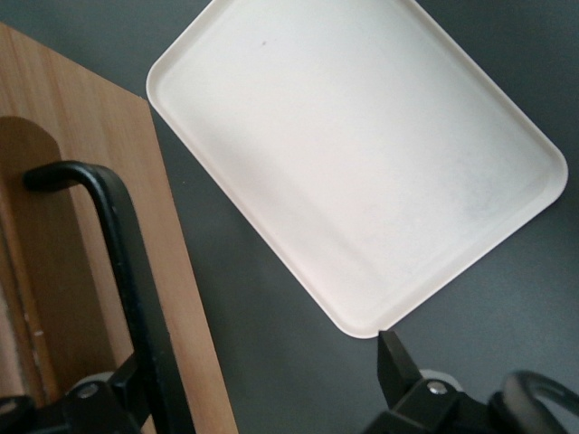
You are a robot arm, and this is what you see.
Question: Could you check which is nearer to the camera, pixel x=436, y=219 or the handle seen at x=127, y=262?
Answer: the handle seen at x=127, y=262

Question: Please determine how far apart pixel x=417, y=25 and the handle seen at x=127, y=262 are.
Answer: 35.6cm

Question: Please determine how far apart pixel x=450, y=30 and pixel x=84, y=268 are.
Answer: 37.1cm

Question: Looking at this photo, what's the depth of pixel x=417, y=25?
Answer: 34.4cm

Question: Which is the far one, pixel x=441, y=394 or pixel x=144, y=22?
Answer: pixel x=144, y=22

Question: What is the Euclidean distance between pixel x=436, y=219 and pixel x=266, y=219?
Answer: 17.7cm

Question: Along the viewing direction, how far away is pixel x=266, y=219?
Answer: 38.3cm

